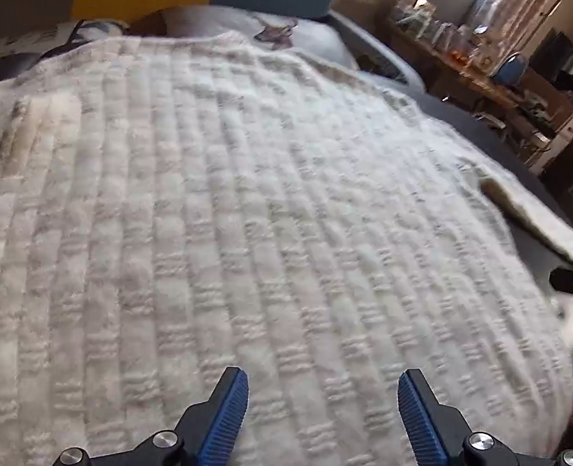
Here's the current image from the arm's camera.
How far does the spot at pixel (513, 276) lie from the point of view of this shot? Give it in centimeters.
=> 24.7 cm
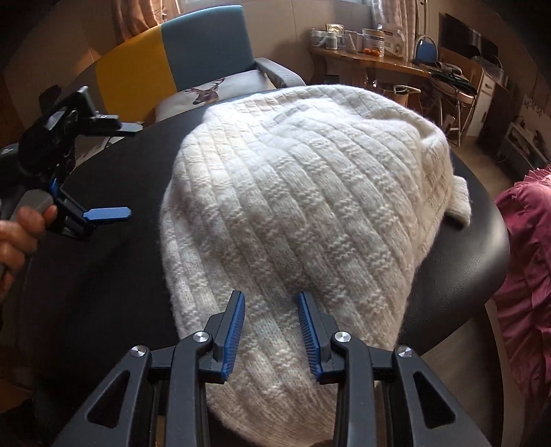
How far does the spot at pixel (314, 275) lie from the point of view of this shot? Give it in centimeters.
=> 12.4 cm
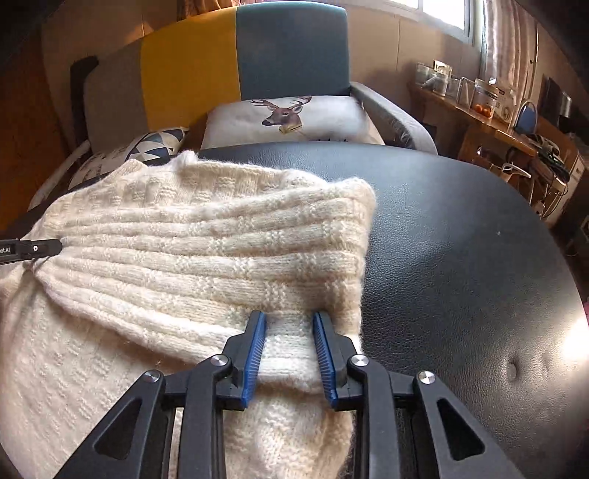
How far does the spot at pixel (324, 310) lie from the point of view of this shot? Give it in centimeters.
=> 11.6 cm
